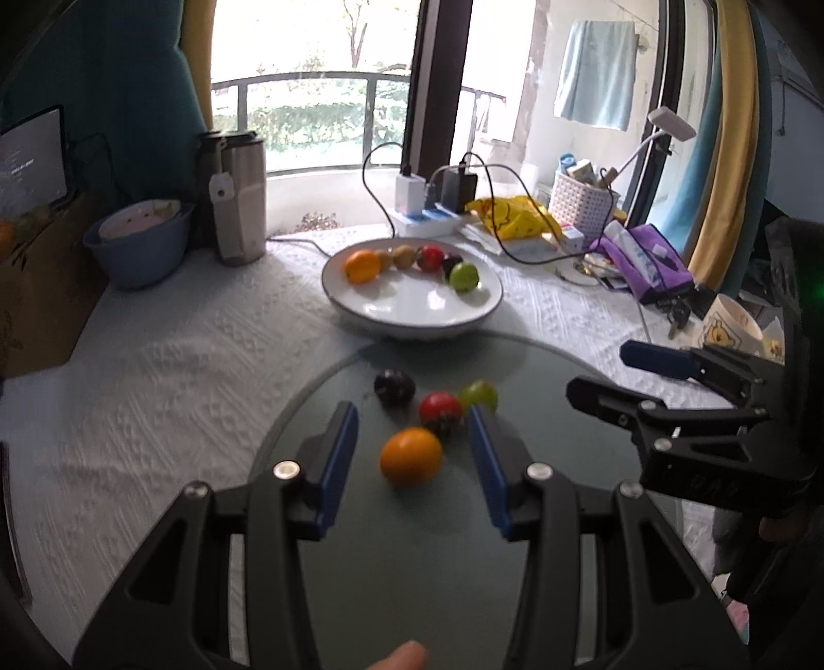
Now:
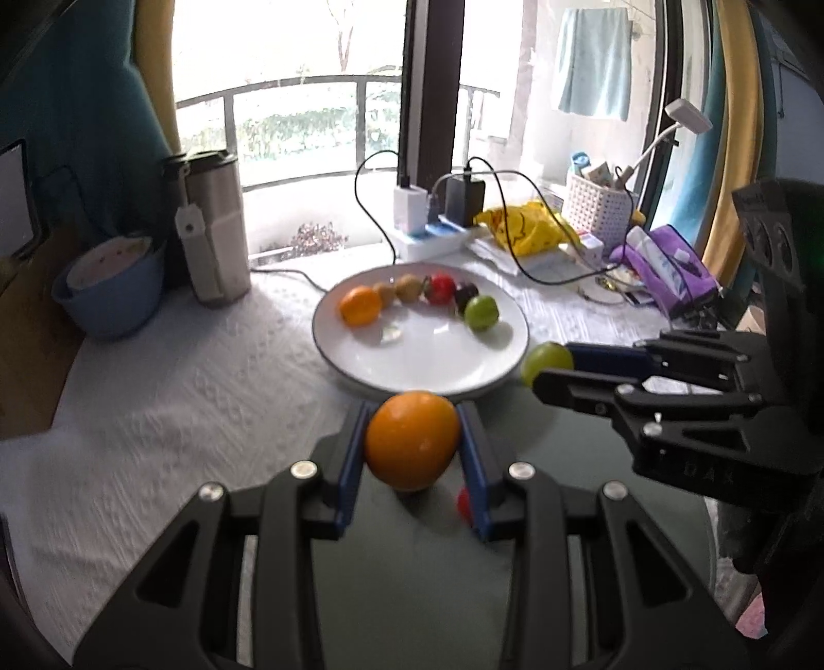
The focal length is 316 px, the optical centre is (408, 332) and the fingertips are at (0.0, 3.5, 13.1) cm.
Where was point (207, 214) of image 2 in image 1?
[237, 183]
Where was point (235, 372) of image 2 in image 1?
[250, 314]
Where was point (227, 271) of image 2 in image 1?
[248, 235]
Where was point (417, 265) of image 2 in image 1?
[413, 239]
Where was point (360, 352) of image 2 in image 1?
[360, 300]
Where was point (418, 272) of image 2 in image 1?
[413, 244]
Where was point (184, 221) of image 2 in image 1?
[217, 187]
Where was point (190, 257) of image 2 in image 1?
[218, 219]
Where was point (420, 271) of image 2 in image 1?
[415, 243]
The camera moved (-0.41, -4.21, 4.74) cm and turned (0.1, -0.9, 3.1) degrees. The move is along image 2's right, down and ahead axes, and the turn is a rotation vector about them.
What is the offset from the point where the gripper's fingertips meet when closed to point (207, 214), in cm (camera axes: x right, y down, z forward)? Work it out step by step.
Match in image 1: (237, 183)
Lens distortion: large, but it mostly cancels out here
Without the rotation = (237, 183) rotated by (-0.1, 0.9, -3.1) degrees = (236, 194)
Parallax in x = 236 − 207 = 29 px
Pixels from centre = 236 − 408 = -172 px
Depth = (focal length × move right − pixels from centre × move ahead) / parallax = (316 × (-0.41) − (-172) × 4.74) / 29 = (-129.56 − (-815.28)) / 29 = 685.72 / 29 = 23.6 cm
Right of the camera ≈ -18.8 cm
Down from the camera ≈ -10.9 cm
Offset = (right, down, depth) − fingertips = (-18.8, -10.9, 23.6) − (0.0, 3.5, 13.1) = (-18.8, -14.4, 10.5) cm
Between the fingers? no
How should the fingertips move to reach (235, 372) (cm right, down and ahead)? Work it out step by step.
Match in image 1: (250, 314)
Lens distortion: too large to triangulate
Depth ≈ 23.3 cm
Right of the camera ≈ -14.5 cm
Down from the camera ≈ 3.4 cm
Offset = (right, down, depth) − fingertips = (-14.5, 3.4, 23.3) − (0.0, 3.5, 13.1) = (-14.5, -0.1, 10.2) cm
Between the fingers? no
